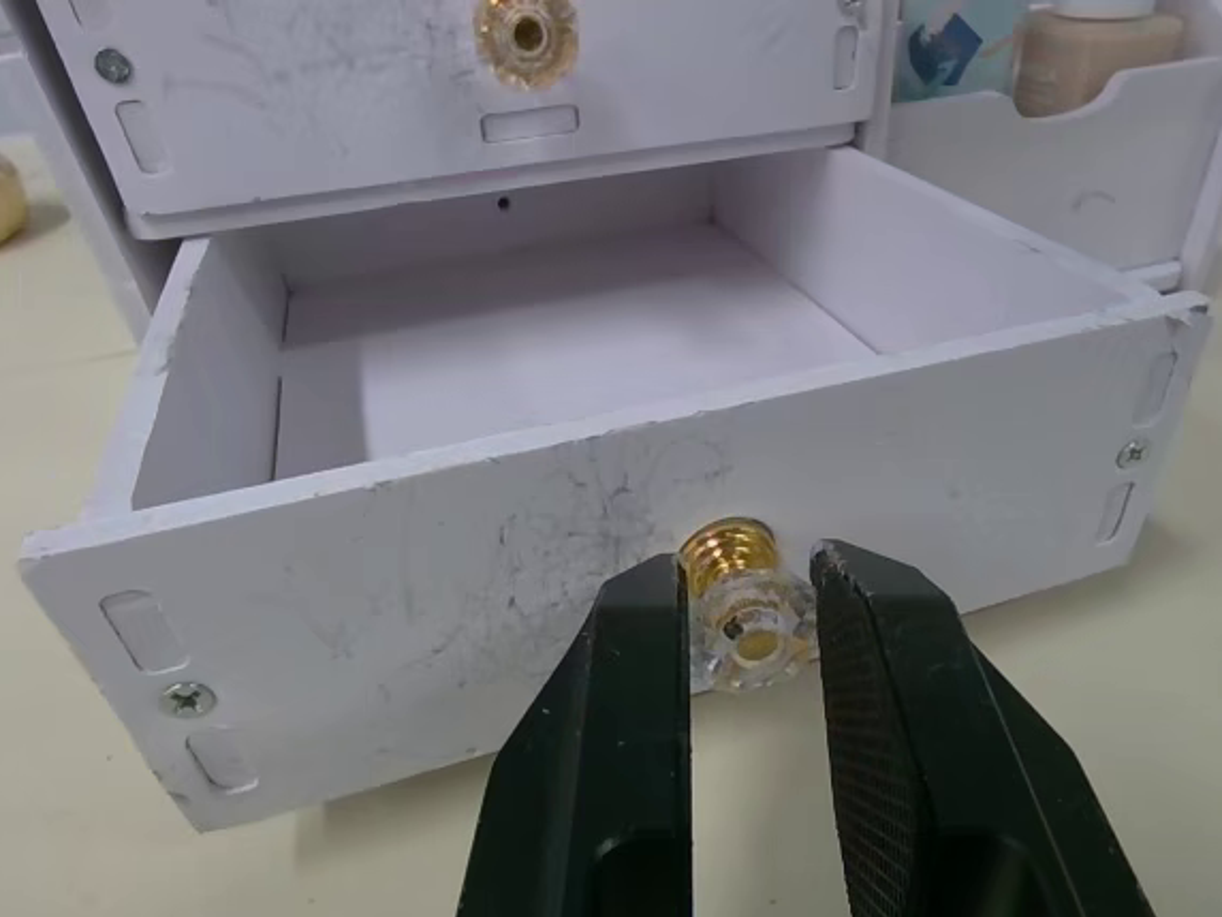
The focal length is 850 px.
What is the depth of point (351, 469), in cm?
9.2
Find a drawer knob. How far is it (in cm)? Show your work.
Position in the image: (753, 631)
Opposite edges: (739, 517), (760, 685)
Apparent size = sqrt((760 - 739)^2 + (685 - 517)^2) = 169 px
Actual size ≈ 2.1 cm
Distance from the camera = focal length * actual size / apparent size = 850 * 2.1 / 169 = 10.6 cm
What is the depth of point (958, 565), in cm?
12.5
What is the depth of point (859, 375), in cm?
10.1
